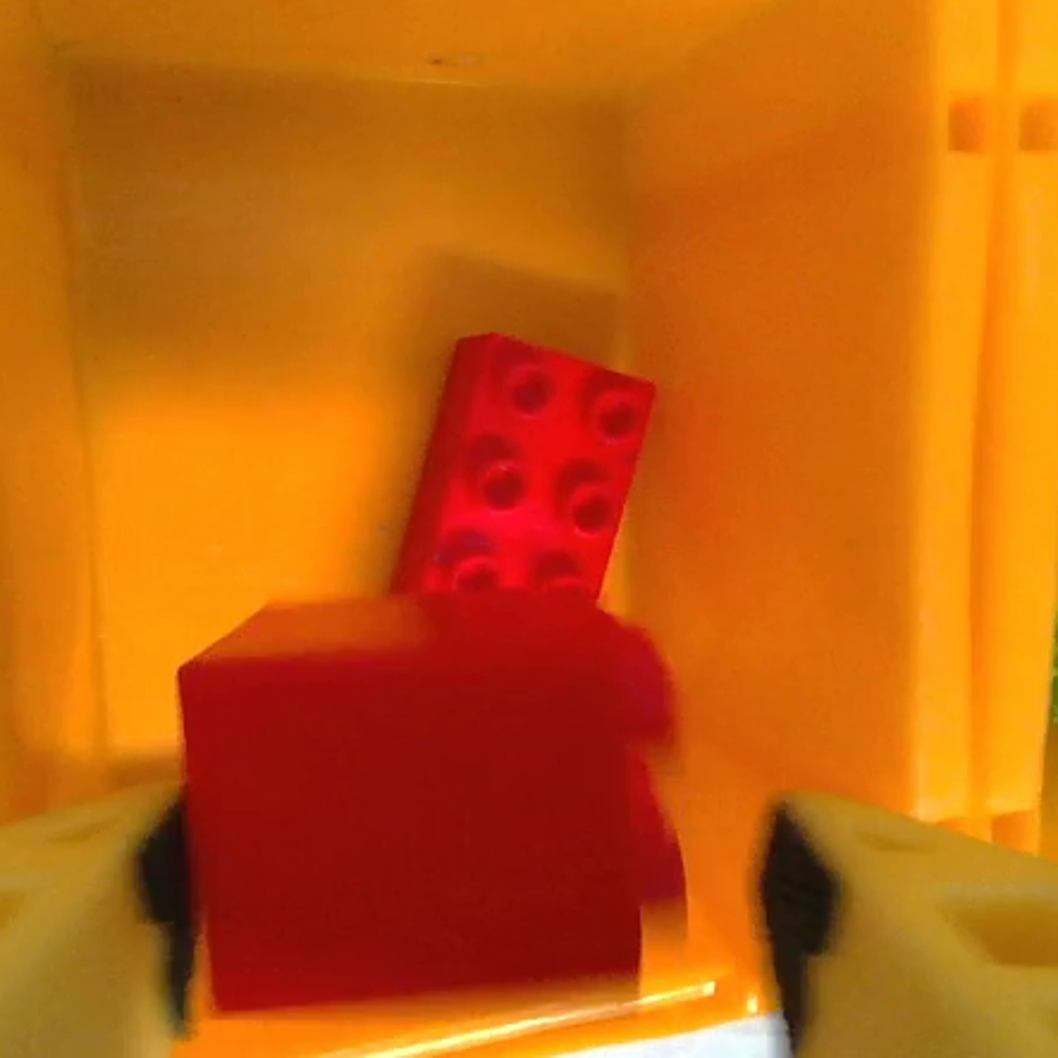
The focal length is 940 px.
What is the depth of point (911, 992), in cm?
6.3
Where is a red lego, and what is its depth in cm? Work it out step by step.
Pixel: (540, 426)
Opposite edges: (428, 457), (622, 509)
Apparent size = sqrt((622 - 428)^2 + (509 - 457)^2) = 201 px
Real size: about 3.4 cm
Depth = focal length * real size / apparent size = 940 * 3.4 / 201 = 15.9 cm
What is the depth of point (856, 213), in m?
0.115
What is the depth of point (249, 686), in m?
0.079
